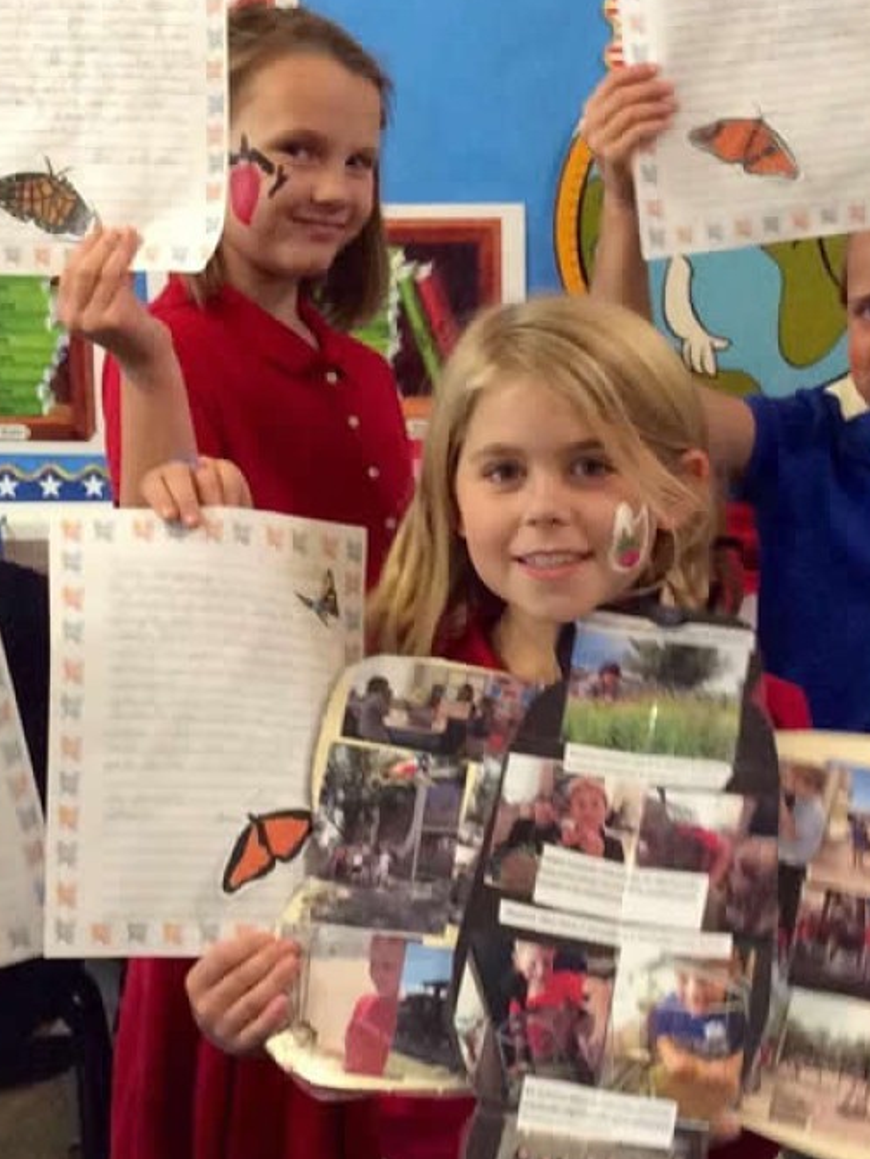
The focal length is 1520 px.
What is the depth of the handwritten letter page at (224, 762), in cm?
100.7
